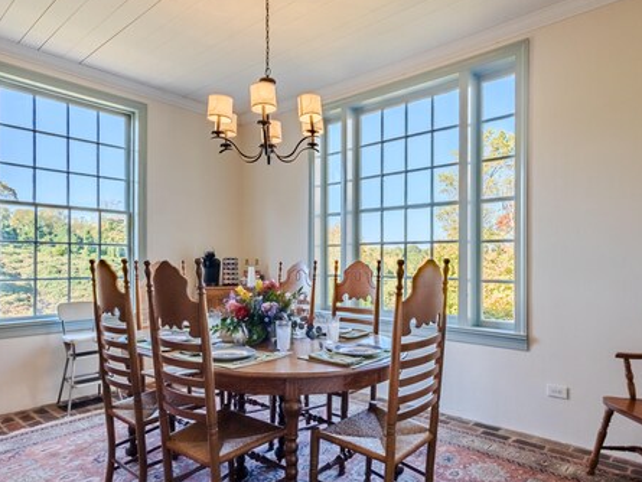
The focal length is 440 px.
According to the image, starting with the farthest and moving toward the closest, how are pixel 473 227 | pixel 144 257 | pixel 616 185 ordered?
pixel 144 257
pixel 473 227
pixel 616 185

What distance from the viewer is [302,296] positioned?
9.75ft

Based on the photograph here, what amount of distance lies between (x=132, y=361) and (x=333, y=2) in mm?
2515

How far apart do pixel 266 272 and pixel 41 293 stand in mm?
2127

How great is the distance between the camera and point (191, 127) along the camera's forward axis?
191 inches

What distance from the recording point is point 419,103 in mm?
3916

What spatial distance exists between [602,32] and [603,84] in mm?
339

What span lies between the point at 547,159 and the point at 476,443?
202 centimetres

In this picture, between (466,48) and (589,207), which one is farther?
(466,48)

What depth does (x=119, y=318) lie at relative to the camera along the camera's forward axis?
2.22 meters

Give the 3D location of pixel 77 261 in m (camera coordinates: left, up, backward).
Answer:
(2.22, -0.20, -4.05)

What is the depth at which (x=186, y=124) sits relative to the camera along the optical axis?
189 inches

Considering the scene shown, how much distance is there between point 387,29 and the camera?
3.33 m

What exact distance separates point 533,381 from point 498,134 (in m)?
1.85

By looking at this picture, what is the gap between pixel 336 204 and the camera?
440 cm

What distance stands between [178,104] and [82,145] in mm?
1051

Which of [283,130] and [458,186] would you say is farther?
[283,130]

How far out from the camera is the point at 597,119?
285 cm

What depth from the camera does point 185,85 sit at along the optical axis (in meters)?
4.43

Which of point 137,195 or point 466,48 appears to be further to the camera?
point 137,195

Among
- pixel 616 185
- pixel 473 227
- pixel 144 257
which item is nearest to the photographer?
pixel 616 185

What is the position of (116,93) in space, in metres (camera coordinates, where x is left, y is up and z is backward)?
(1.94, 1.39, -4.29)

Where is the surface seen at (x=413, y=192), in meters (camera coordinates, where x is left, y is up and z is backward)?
(-0.82, 0.42, -3.88)
